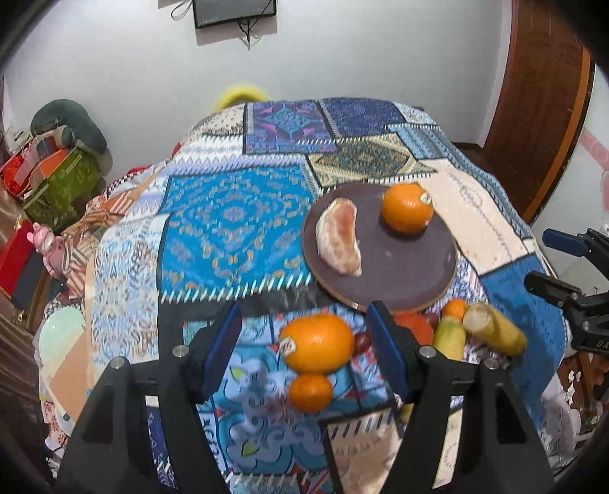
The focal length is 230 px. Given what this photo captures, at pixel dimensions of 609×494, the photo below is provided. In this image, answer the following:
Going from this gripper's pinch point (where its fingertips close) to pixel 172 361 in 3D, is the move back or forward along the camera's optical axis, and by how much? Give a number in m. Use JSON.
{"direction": "back", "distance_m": 0.065}

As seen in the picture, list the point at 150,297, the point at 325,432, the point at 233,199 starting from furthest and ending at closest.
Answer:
the point at 233,199 > the point at 150,297 > the point at 325,432

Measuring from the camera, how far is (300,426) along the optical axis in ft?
0.515

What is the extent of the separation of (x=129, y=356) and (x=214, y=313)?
126 millimetres

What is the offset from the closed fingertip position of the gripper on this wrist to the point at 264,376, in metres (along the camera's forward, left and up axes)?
(0.055, 0.037, -0.084)

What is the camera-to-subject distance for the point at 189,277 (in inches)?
9.66

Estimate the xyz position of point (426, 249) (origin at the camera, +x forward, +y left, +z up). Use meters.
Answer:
(0.272, -0.155, -0.005)

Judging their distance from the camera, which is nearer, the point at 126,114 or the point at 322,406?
the point at 322,406

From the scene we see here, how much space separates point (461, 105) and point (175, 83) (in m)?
2.036

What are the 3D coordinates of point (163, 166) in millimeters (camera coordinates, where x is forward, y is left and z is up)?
(630, 465, 257)

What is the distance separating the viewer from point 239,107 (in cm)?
51.2

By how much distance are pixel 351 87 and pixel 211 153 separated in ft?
3.816

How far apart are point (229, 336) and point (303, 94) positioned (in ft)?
4.544

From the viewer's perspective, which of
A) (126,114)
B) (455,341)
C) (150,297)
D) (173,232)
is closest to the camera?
(455,341)

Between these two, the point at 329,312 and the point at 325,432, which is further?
the point at 329,312

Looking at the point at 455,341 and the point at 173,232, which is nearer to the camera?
the point at 455,341

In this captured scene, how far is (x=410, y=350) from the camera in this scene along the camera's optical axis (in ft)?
0.248

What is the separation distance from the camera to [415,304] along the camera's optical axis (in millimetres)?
219

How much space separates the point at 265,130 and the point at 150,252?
36.1cm

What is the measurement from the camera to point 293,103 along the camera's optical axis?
555 mm

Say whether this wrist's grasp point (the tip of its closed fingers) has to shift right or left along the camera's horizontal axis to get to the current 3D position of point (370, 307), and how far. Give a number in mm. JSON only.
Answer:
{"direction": "right", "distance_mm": 32}

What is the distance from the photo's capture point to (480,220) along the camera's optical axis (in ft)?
1.026

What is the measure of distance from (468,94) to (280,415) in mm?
2209

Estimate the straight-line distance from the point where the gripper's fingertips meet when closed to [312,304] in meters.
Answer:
0.107

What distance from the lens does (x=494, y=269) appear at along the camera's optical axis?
25.6 cm

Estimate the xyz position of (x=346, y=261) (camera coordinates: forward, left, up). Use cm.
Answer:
(24.9, -4.4, -1.8)

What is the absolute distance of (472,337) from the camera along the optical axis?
0.195 meters
